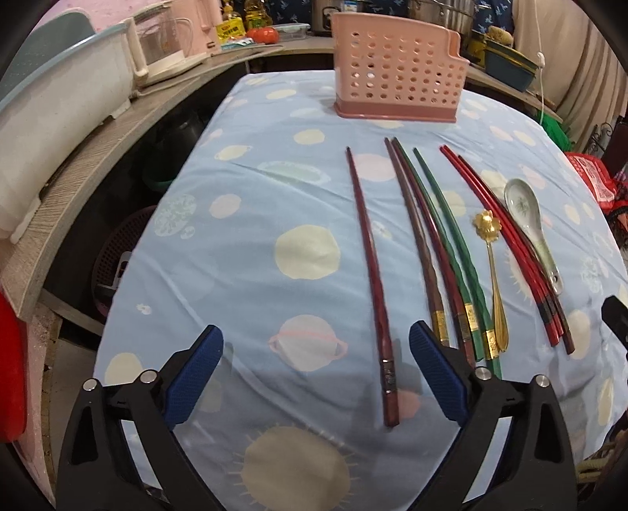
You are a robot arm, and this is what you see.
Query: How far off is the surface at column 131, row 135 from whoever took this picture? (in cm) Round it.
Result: Approximately 21 cm.
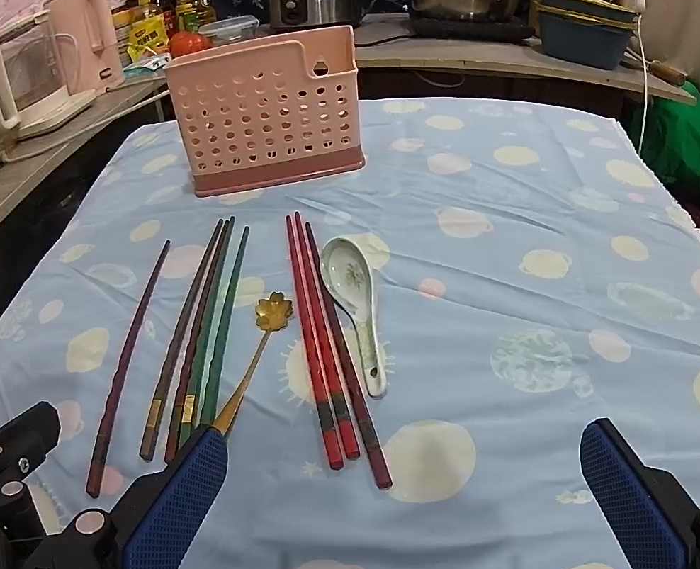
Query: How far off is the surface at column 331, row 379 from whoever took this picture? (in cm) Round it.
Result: Approximately 25 cm.
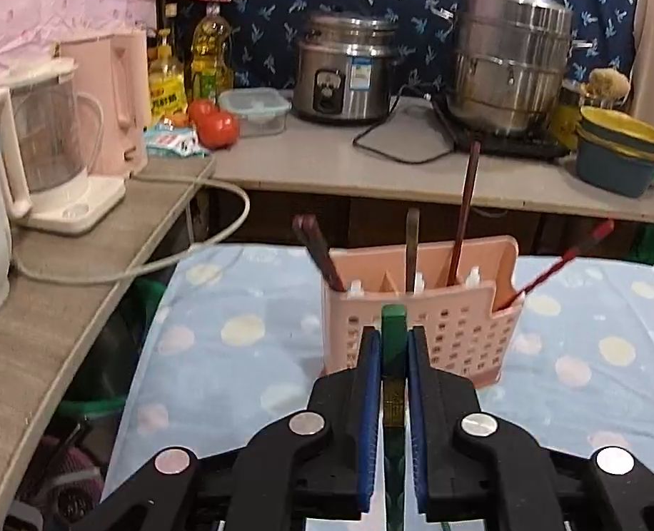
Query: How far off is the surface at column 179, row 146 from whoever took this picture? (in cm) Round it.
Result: Approximately 77 cm.
